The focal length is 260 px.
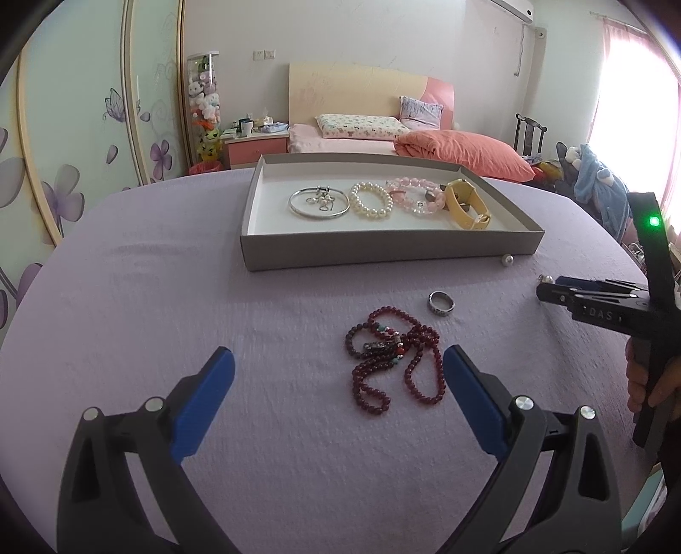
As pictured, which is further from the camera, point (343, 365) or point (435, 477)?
point (343, 365)

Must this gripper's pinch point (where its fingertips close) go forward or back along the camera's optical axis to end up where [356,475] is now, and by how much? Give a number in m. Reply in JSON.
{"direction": "back", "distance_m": 0.026}

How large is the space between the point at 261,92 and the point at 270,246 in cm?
210.7

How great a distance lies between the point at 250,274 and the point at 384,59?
7.639 feet

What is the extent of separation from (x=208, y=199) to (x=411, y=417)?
324 mm

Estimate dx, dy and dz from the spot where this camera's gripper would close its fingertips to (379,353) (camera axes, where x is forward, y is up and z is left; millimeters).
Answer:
(27, -12, -25)

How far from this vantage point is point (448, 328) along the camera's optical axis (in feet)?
0.58

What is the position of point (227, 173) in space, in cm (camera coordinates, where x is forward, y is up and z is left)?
(36.2, 16.4, 17.6)

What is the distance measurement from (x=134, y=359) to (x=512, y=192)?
0.61m

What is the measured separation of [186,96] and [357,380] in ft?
7.40

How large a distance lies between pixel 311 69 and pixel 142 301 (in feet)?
6.97

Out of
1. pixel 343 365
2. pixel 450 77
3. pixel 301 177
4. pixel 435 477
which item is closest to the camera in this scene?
pixel 435 477

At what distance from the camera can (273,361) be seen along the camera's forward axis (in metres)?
0.15

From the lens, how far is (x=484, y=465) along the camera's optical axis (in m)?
0.10

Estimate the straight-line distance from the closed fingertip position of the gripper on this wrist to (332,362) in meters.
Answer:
0.03

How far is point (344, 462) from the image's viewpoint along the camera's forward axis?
110 mm

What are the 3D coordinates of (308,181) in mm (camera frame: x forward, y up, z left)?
(336, 131, 41)

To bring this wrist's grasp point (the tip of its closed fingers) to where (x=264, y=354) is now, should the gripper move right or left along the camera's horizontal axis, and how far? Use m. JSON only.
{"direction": "left", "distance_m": 0.046}

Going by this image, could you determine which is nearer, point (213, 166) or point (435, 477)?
point (435, 477)

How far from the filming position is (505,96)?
6.189 ft

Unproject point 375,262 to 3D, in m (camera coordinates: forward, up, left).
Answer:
(0.223, 0.014, -0.031)

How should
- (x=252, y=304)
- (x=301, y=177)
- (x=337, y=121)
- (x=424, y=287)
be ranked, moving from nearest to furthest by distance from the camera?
(x=252, y=304) → (x=424, y=287) → (x=301, y=177) → (x=337, y=121)

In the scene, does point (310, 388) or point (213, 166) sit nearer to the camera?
point (310, 388)

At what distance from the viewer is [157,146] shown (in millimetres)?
1219

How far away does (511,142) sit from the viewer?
228.3cm

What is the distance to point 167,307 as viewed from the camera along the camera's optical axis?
171 mm

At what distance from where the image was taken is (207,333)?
16.0 cm
